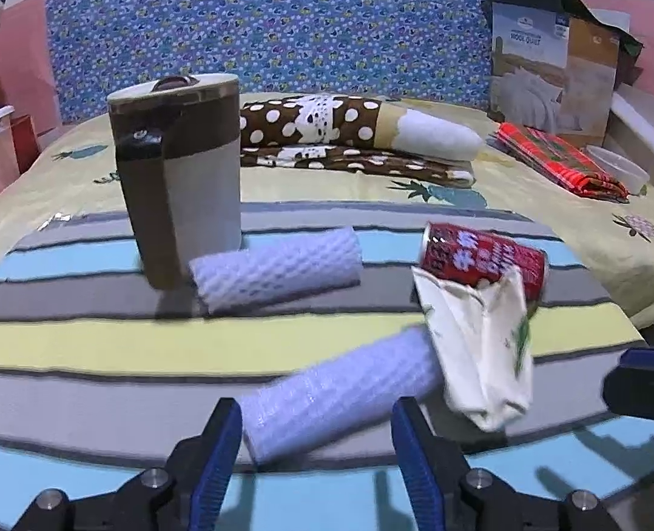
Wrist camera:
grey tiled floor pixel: Grey tiled floor not visible.
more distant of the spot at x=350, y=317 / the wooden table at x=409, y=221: Wooden table not found.
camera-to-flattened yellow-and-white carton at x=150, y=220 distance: Not in this picture.
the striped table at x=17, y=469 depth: 12 cm.
